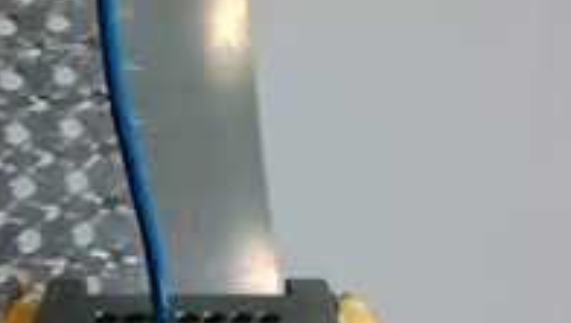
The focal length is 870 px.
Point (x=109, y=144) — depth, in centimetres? 32.1 cm
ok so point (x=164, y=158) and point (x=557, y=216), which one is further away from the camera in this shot point (x=557, y=216)
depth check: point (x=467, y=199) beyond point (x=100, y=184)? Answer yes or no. yes
